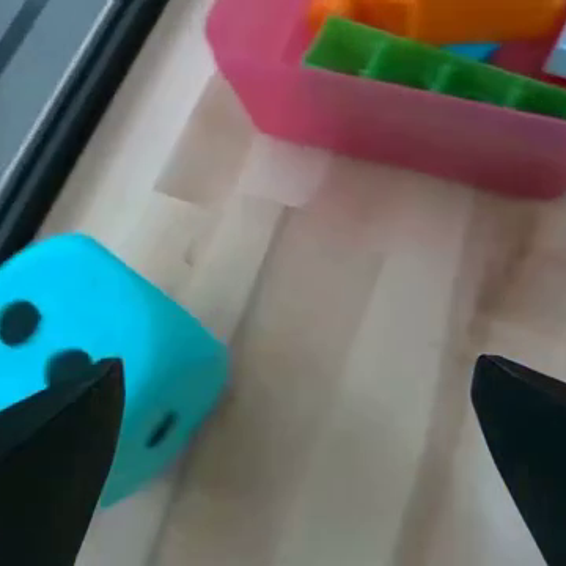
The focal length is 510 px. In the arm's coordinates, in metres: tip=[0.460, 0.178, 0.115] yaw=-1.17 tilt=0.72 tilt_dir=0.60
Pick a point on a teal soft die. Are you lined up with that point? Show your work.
Teal soft die: at (65, 312)
Where the gripper would land if it went straight down: (329, 427)
Gap right in the image ≈ -0.086 m
Gap up in the image ≈ 0.033 m
Image right, in the arm's axes = (cos(yaw), sin(yaw)) = (cos(-1.17), sin(-1.17)) = (0.390, -0.921)
Image up, in the arm's axes = (-sin(yaw), cos(yaw)) = (0.921, 0.390)
Move = gap right × image right + gap up × image up = -0.086 × (0.390, -0.921) + 0.033 × (0.921, 0.390) = (-0.003, 0.092) m
New position = tip + move = (0.460, 0.178) + (-0.003, 0.092) = (0.457, 0.270) m
Distance to move = √((-0.003)² + 0.092²) = 0.092 m
Lined up (within 0.02 m)? 0.092 ≥ 0.02, so no
